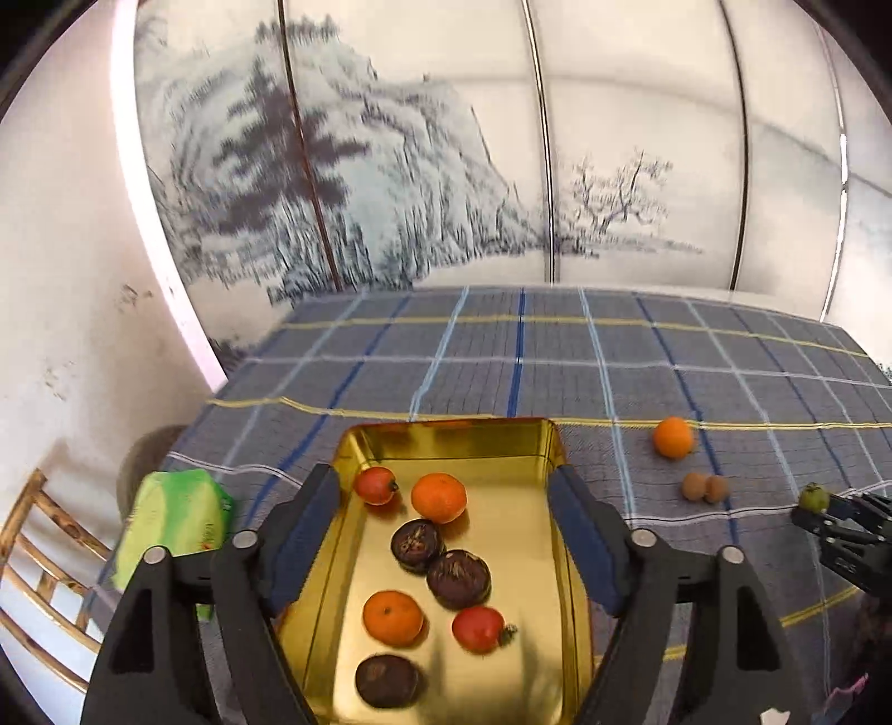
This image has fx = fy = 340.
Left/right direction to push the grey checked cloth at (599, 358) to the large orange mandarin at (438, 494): left.
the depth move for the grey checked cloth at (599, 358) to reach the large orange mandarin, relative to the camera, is closer
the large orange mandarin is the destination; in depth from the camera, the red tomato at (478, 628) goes farther
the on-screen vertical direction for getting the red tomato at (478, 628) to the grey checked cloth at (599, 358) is up
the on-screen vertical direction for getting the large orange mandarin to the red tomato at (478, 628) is down
